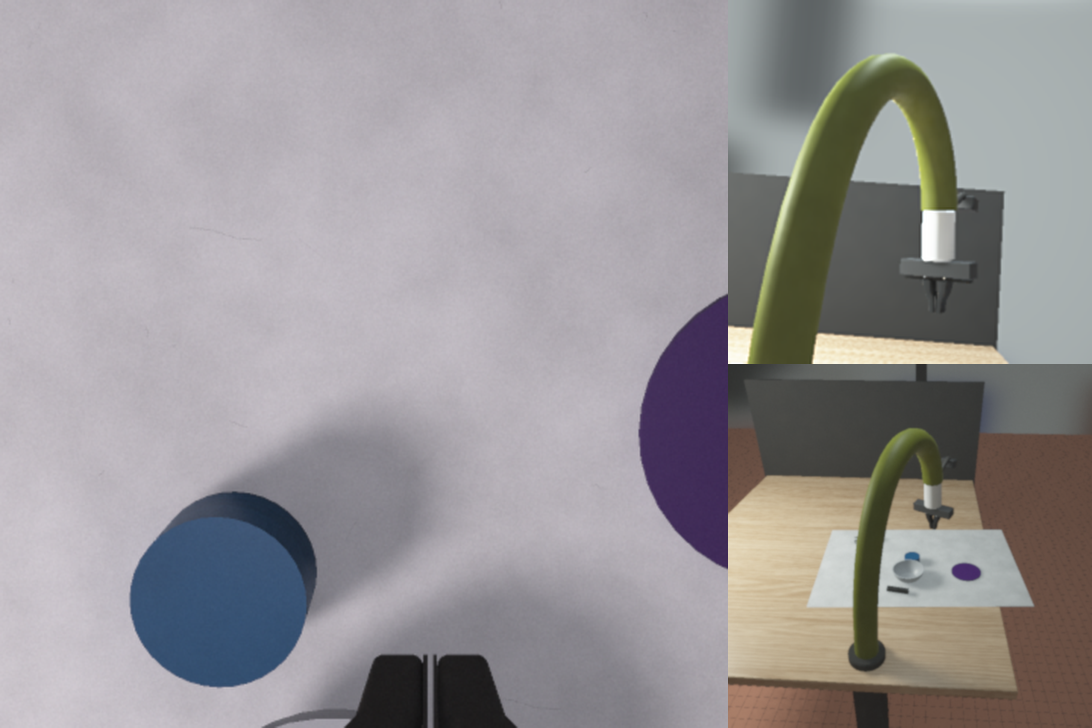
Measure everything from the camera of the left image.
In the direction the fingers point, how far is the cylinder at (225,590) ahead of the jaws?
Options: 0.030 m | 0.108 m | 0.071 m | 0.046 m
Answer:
0.108 m
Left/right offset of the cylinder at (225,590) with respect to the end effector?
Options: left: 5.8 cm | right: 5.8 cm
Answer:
left: 5.8 cm
